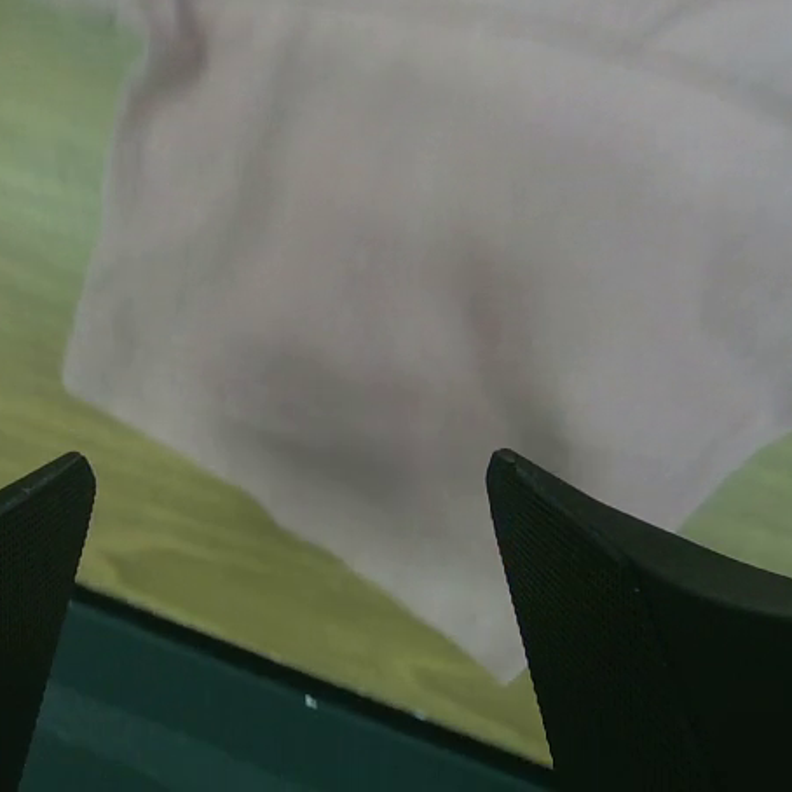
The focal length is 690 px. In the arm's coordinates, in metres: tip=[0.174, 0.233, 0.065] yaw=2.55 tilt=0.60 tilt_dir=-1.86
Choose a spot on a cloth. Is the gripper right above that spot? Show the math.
Cloth: pixel (445, 208)
Spot straight below the gripper: (325, 397)
Offset right in the image ≈ 0.031 m
Offset up in the image ≈ 0.052 m
Image right, in the arm's axes = (cos(yaw), sin(yaw)) = (cos(2.55), sin(2.55)) = (-0.830, 0.558)
Image up, in the arm's axes = (-sin(yaw), cos(yaw)) = (-0.558, -0.830)
Move = offset right * image right + offset up * image up = 0.031 * (-0.830, 0.558) + 0.052 * (-0.558, -0.830) = (-0.055, -0.026) m
Goal = tip + move = (0.174, 0.233) + (-0.055, -0.026) = (0.119, 0.207) m
Distance to move = sqrt((-0.055)^2 + (-0.026)^2) = 0.061 m
Lined up (within 0.02 m)? 0.061 >= 0.02, so no
